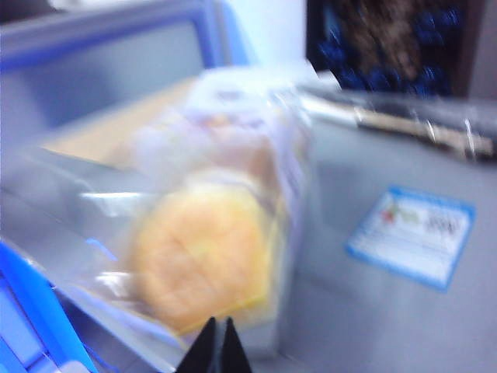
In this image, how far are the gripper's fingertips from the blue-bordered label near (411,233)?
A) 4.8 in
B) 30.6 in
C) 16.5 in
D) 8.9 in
A)

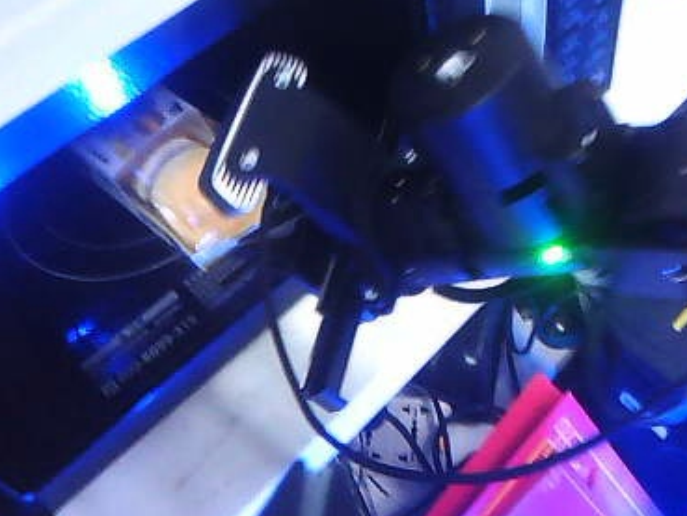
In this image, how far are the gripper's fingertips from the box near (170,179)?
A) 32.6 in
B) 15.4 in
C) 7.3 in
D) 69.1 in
B)

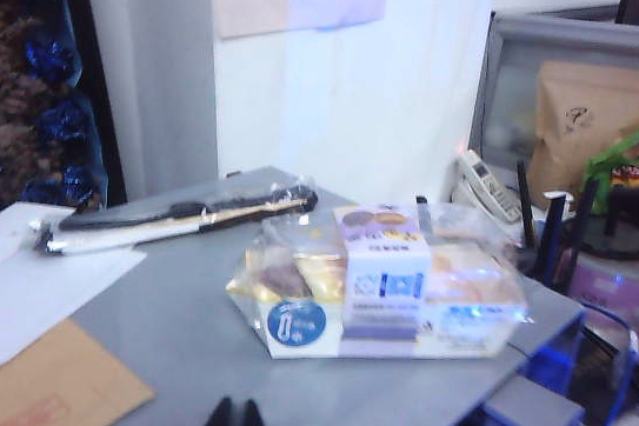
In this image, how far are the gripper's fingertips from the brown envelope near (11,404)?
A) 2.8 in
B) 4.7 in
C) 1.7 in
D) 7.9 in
D)

